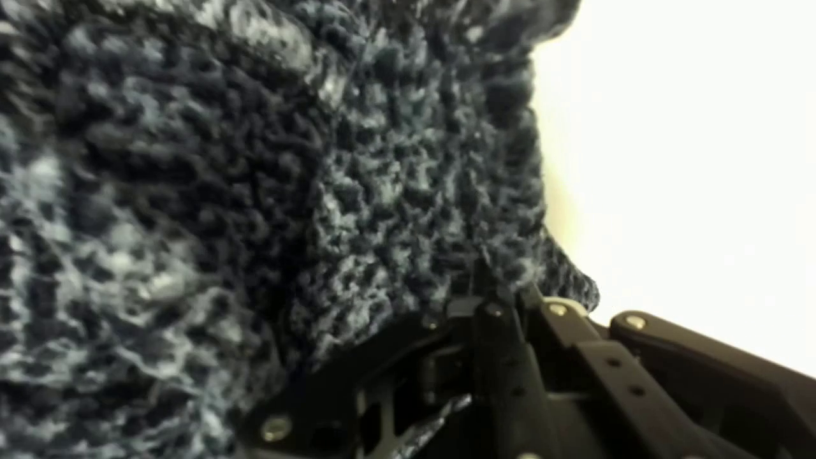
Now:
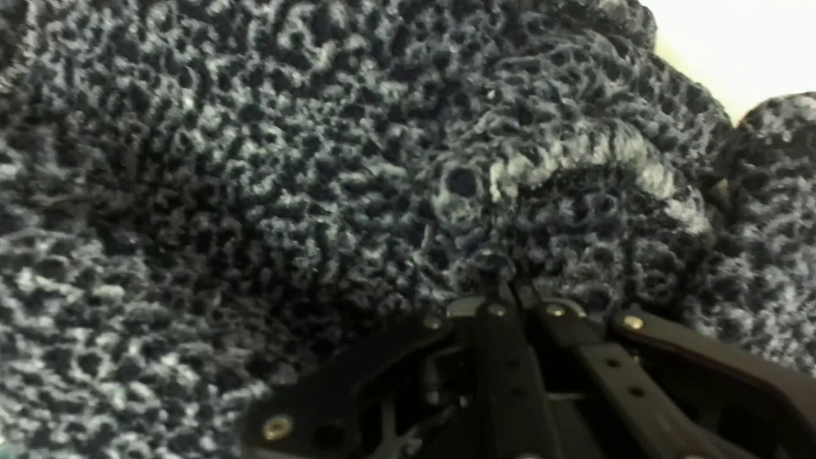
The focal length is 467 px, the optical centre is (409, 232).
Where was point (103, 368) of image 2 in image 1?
out of view
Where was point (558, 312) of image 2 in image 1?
on the gripper
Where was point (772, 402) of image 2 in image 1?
on the gripper
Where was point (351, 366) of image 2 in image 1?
on the gripper
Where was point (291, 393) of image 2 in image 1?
on the gripper
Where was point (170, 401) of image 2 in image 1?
out of view
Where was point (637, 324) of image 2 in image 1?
on the gripper
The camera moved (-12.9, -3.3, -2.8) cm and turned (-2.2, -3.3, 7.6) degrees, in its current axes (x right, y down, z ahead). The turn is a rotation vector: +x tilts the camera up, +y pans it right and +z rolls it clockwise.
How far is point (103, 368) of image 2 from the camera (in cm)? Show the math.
In image 1: out of view, so can't triangulate
Estimated depth ≈ 16.7 cm
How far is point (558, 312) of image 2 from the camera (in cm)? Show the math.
In image 1: it moves with the camera, so can't triangulate
Estimated depth ≈ 12.4 cm
